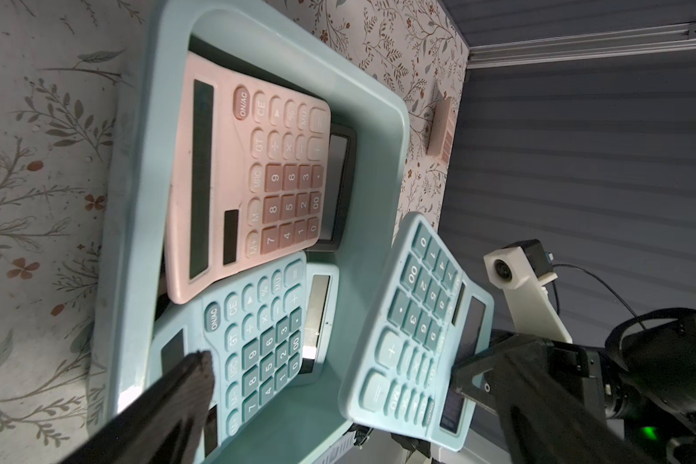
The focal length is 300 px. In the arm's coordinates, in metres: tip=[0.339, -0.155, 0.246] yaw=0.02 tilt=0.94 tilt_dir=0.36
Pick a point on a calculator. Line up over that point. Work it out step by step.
Calculator: at (427, 324)
Going straight down, the gripper lands at: (194, 276)
Error right in the image ≈ 0.104 m
Error up in the image ≈ -0.045 m
Image right, in the arm's axes = (cos(yaw), sin(yaw)) = (cos(0.02), sin(0.02)) = (1.000, 0.020)
Image up, in the arm's axes = (-sin(yaw), cos(yaw)) = (-0.020, 1.000)
Move = error right * image right + error up * image up = 0.104 * (1.000, 0.020) + (-0.045) * (-0.020, 1.000) = (0.105, -0.043) m
Goal = tip + move = (0.339, -0.155) + (0.105, -0.043) = (0.444, -0.198) m
Distance to move = sqrt(0.105^2 + (-0.043)^2) = 0.113 m
Already lined up (within 0.02 m)? 0.113 >= 0.02, so no
